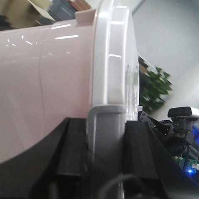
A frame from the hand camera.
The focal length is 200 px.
Let me check the distance from the grey clip located at (105,137) to the white bin located at (24,82). Measure in cm. Roughly is fine. Use a full sentence. The distance from the grey clip located at (105,137) to the white bin located at (24,82) is 8 centimeters.
What's the straight distance from the spot at (124,65) over to the spot at (41,55)? Measure in cm. Roughly is fine. Use a full sentence. The Euclidean distance from the spot at (124,65) to the spot at (41,55) measures 6 centimeters.
distance the spot at (66,69) and the spot at (62,113)
Measure in cm. Roughly is fine. Use a full sentence. Between the spot at (66,69) and the spot at (62,113), the distance is 3 centimeters.
Work out how far the grey clip located at (105,137) is from the camera's viewpoint. Measure in cm. Roughly is fine. Use a full sentence. By my estimate, the grey clip located at (105,137) is 10 centimeters from the camera.
Depth of the white bin located at (24,82) from the viewer? Measure in cm. Roughly is fine. Use a full sentence. The white bin located at (24,82) is at a depth of 14 centimeters.
closest to cam between the spot at (66,69) and the spot at (48,179)? Use a full sentence. For the spot at (66,69) versus the spot at (48,179), closer to the camera is the spot at (48,179).
Relative to the camera, is the spot at (41,55) nearer than the spot at (156,154)? No
Which one is closer up, the spot at (62,113) or the spot at (124,65)? Use a full sentence. Between the spot at (62,113) and the spot at (124,65), the one closer to the camera is the spot at (124,65).
